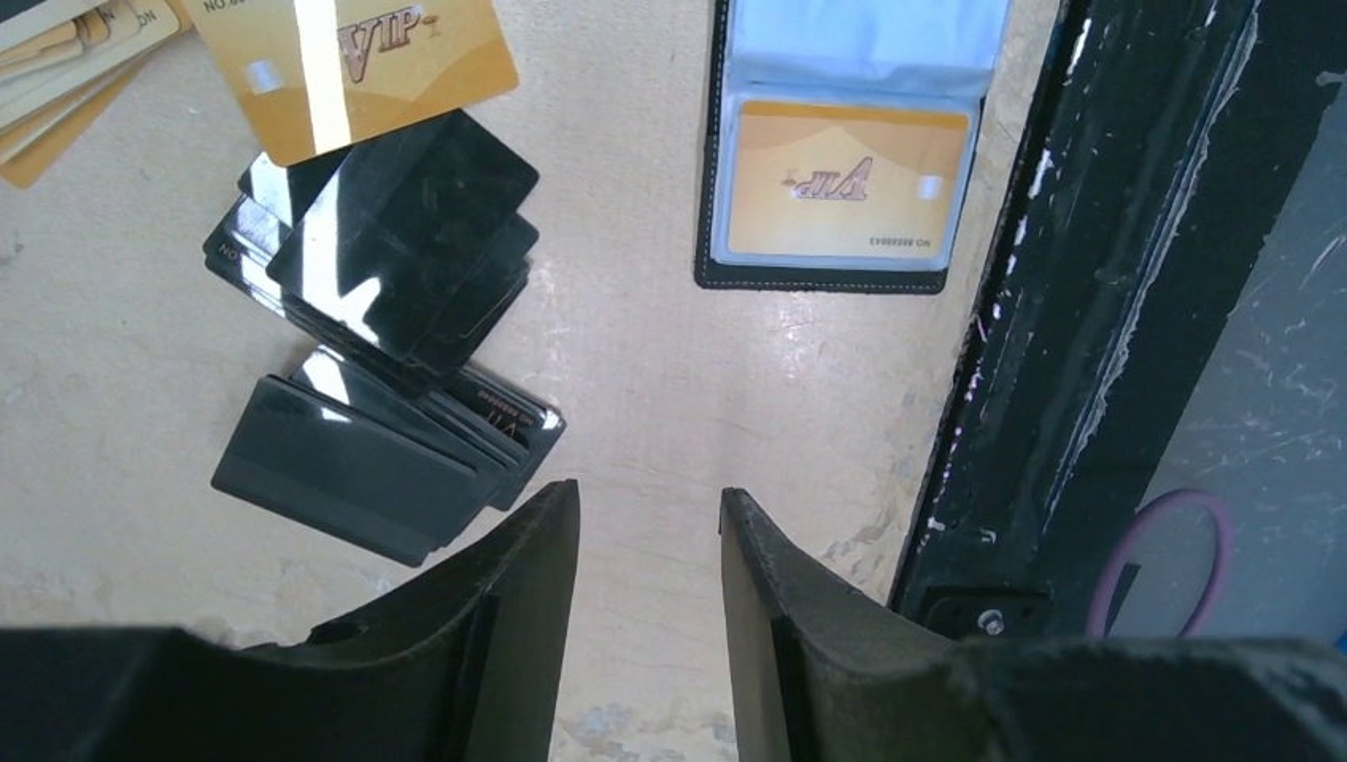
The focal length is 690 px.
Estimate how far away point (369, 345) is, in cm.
24.7
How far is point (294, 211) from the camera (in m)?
0.23
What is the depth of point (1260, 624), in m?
0.39
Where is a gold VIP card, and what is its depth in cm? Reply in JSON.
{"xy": [343, 70], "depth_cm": 21.7}
